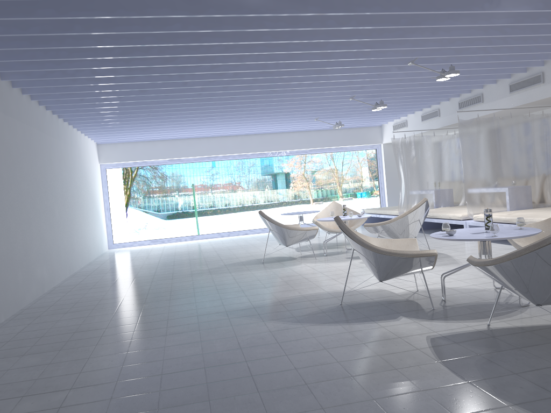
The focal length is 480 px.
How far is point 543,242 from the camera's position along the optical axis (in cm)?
256

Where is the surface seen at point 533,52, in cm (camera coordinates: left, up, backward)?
(-323, 192, -597)

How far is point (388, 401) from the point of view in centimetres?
220

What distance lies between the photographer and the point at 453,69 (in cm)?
581

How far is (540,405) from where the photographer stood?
6.68 feet

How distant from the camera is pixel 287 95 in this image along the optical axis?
7.51 m

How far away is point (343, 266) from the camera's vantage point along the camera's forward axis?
19.5ft

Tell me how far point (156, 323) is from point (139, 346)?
1.93 ft

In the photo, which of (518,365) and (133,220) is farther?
(133,220)

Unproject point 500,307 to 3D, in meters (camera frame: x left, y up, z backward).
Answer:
(-1.67, -0.75, -3.55)

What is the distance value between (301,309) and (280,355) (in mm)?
1103

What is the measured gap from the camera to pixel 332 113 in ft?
31.2

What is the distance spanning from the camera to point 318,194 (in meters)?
13.9

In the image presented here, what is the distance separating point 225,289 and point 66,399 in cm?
268

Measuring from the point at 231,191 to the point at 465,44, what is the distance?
8.78 meters

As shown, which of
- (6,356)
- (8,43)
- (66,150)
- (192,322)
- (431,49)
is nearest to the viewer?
(6,356)

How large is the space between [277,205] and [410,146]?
5.07 metres

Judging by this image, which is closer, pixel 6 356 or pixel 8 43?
pixel 6 356

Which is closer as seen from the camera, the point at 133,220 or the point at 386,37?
the point at 386,37

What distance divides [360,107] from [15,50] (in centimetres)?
627

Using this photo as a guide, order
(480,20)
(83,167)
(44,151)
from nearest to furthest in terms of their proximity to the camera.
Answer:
(480,20) → (44,151) → (83,167)

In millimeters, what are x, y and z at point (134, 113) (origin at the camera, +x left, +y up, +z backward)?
(2281, 1505, -7735)

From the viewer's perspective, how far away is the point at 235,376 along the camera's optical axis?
267 cm
